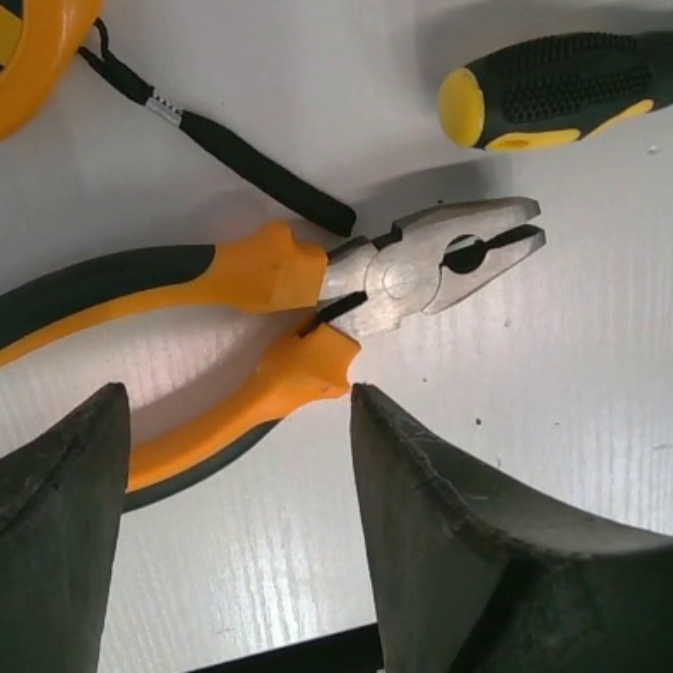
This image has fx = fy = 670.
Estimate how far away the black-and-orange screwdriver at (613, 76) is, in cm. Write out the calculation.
Real size ≈ 2.0 cm
Edges: (604, 32), (622, 119)
Apparent size = √((622 − 604)² + (119 − 32)²) = 89 px
Depth = focal length × real size ÷ apparent size = 670 × 2.0 ÷ 89 = 15.1 cm
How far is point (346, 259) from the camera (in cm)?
16.3
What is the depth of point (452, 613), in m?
0.077
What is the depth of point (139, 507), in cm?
18.2
